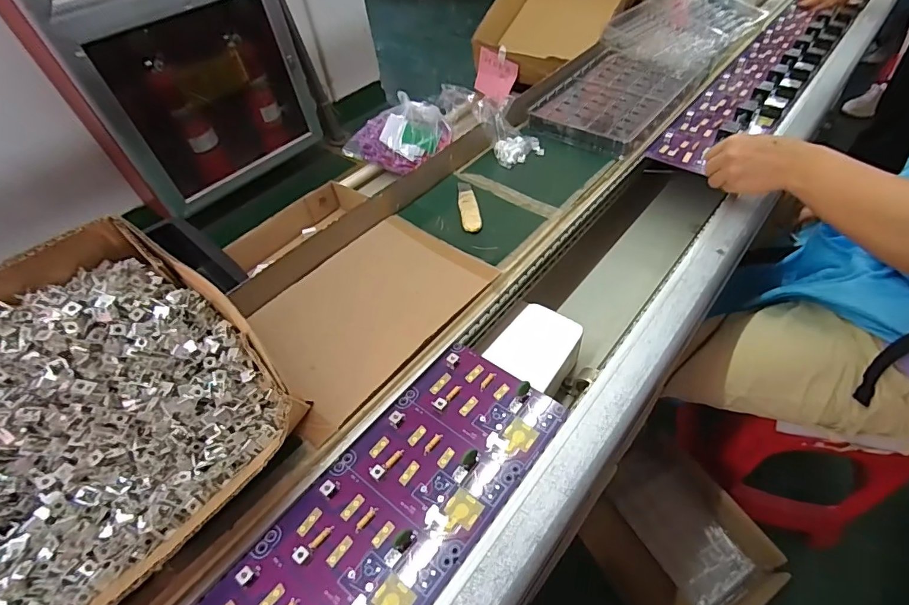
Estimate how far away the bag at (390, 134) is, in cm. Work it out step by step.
Edges: (367, 163), (438, 107)
Real size parallel to the image plane ≈ 17.1 cm
Apparent size = sqrt((438 - 367)^2 + (163 - 107)^2) = 90 px
Focal length ≈ 450 px
Distance = focal length * real size / apparent size = 450 * 17.1 / 90 = 85.5 cm
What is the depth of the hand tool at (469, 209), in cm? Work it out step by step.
Edges: (464, 184), (473, 234)
Real size parallel to the image plane ≈ 7.0 cm
Apparent size = sqrt((473 - 464)^2 + (234 - 184)^2) = 51 px
Distance = focal length * real size / apparent size = 450 * 7.0 / 51 = 61.8 cm
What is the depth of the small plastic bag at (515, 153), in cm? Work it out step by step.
Edges: (495, 157), (538, 139)
Real size parallel to the image plane ≈ 7.0 cm
Apparent size = sqrt((538 - 495)^2 + (157 - 139)^2) = 47 px
Distance = focal length * real size / apparent size = 450 * 7.0 / 47 = 67.0 cm
